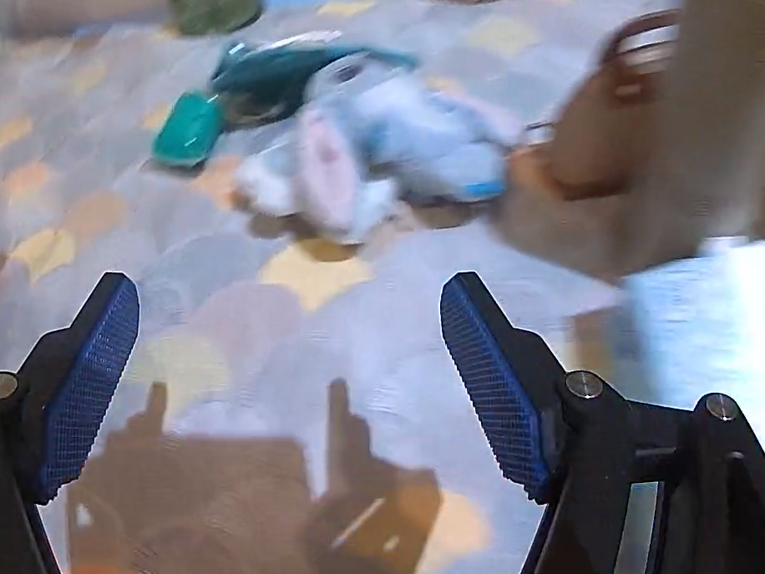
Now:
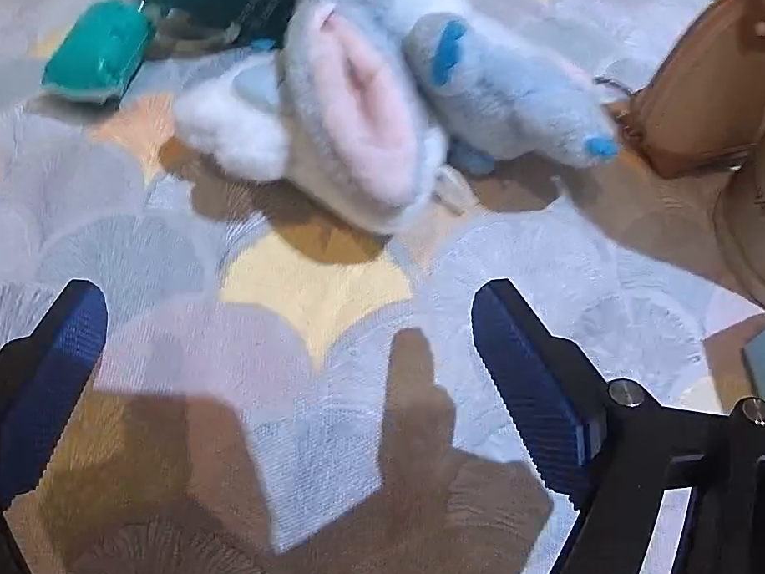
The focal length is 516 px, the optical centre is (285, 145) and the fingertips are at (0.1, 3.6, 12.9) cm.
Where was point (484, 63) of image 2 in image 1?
[409, 140]
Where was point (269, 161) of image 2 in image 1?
[282, 205]
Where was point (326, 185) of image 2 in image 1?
[315, 218]
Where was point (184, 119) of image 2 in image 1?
[239, 178]
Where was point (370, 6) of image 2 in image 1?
[341, 107]
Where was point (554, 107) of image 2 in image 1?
[456, 164]
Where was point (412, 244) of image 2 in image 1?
[373, 249]
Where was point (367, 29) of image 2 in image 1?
[337, 124]
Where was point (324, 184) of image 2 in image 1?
[314, 218]
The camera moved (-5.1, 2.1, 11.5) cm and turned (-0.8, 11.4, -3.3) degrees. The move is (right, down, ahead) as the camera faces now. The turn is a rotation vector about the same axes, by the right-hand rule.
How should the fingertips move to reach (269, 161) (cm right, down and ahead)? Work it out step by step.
Match in image 1: (282, 205)
Lens distortion: small
Corrected for the turn = (282, 205) rotated by (0.8, -11.4, 3.3) degrees = (175, 196)
Parallax in x = 175 - 269 = -94 px
Pixels from centre = 175 - 285 = -110 px
Depth = (focal length * move right - pixels from centre * move ahead) / parallax = (516 * (-5.1) - (-110) * 11.5) / (-94) = (-2631.6 - (-1265)) / (-94) = -1366.6 / (-94) = 14.5 cm
Right of the camera = (x - centre x) * depth / focal length = (269 - 285) * 14.5 / 516 = -0.4 cm
Down from the camera = (y - centre y) * depth / focal length = (161 - 145) * 14.5 / 516 = 0.4 cm
From the fingertips = (right, down, depth) - fingertips = (-0.4, 0.4, 14.5) - (0.1, 3.6, 12.9) = (-0.5, -3.2, 1.6) cm
Is that point where the fingertips would close? no
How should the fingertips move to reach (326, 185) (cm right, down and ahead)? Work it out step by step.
Match in image 1: (315, 218)
Lens distortion: small
Corrected for the turn = (315, 218) rotated by (0.8, -11.4, 3.3) degrees = (208, 210)
Parallax in x = 208 - 326 = -118 px
Pixels from centre = 208 - 285 = -77 px
Depth = (focal length * move right - pixels from centre * move ahead) / parallax = (516 * (-5.1) - (-77) * 11.5) / (-118) = (-2631.6 - (-885.5)) / (-118) = -1746.1 / (-118) = 14.8 cm
Right of the camera = (x - centre x) * depth / focal length = (326 - 285) * 14.8 / 516 = 1.2 cm
Down from the camera = (y - centre y) * depth / focal length = (185 - 145) * 14.8 / 516 = 1.1 cm
From the fingertips = (right, down, depth) - fingertips = (1.2, 1.1, 14.8) - (0.1, 3.6, 12.9) = (1.1, -2.5, 1.9) cm
Is that point where the fingertips would close? no
